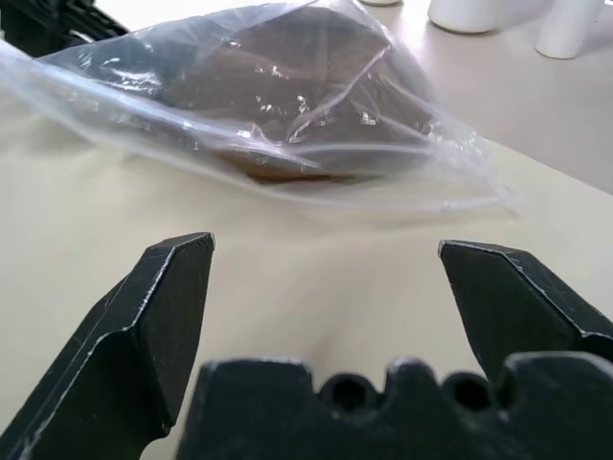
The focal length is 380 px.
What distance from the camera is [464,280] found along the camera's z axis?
0.091 m

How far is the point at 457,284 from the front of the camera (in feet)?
0.310

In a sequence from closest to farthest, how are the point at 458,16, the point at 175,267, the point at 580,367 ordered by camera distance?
the point at 580,367 → the point at 175,267 → the point at 458,16

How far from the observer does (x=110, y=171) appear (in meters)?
0.204

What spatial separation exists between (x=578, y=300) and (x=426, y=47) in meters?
0.351

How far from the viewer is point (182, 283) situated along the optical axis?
75mm

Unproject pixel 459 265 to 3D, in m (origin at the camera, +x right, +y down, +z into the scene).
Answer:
(0.039, 0.009, 0.093)

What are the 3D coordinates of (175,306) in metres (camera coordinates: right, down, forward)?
(-0.024, 0.014, 0.071)

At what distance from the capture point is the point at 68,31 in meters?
0.224

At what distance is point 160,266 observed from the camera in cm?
6.9

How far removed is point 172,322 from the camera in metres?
0.069

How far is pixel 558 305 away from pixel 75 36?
0.907 feet

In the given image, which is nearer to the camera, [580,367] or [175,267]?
[580,367]

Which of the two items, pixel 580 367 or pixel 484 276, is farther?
pixel 484 276

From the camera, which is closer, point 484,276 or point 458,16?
point 484,276

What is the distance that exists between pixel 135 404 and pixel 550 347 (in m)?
0.069

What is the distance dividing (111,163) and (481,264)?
0.642 feet

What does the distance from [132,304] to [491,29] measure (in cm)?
44.6

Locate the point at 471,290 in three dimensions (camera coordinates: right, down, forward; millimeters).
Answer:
(39, 14, 87)

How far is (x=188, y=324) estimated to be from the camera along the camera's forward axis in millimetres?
78

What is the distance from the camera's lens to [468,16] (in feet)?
1.183

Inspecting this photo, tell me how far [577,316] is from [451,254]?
0.038 metres

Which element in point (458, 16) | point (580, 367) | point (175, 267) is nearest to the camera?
point (580, 367)
